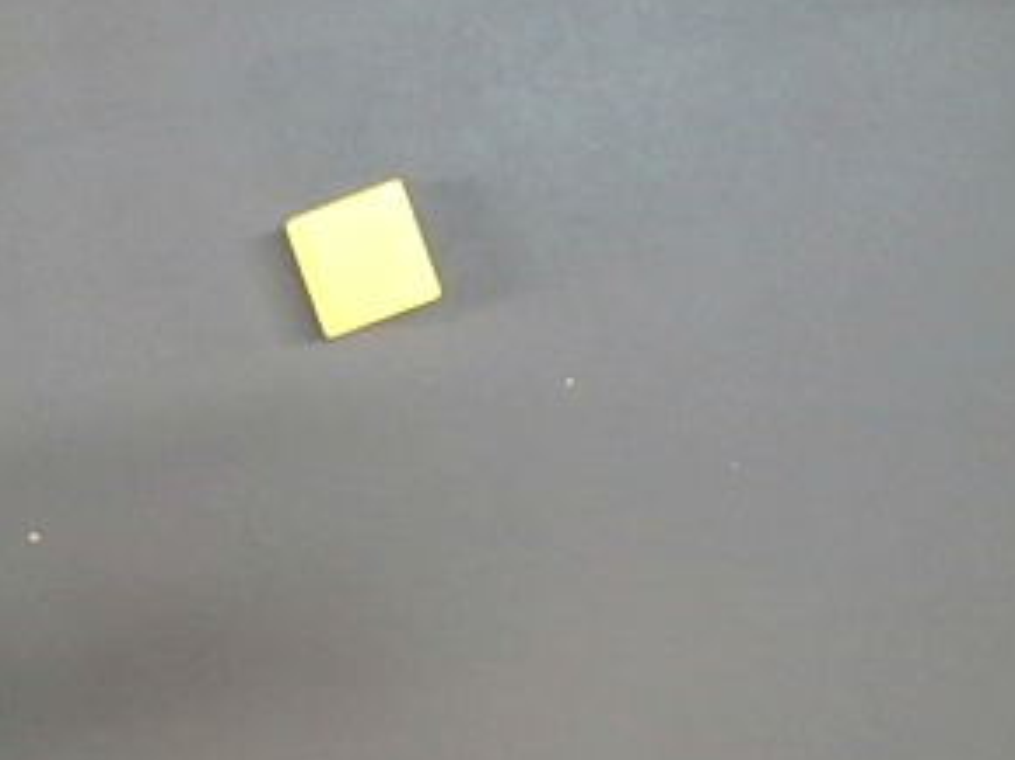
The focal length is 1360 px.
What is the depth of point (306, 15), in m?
0.560
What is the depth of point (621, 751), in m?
0.619
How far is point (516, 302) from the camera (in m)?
0.581
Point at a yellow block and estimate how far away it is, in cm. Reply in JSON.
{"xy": [365, 260], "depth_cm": 52.8}
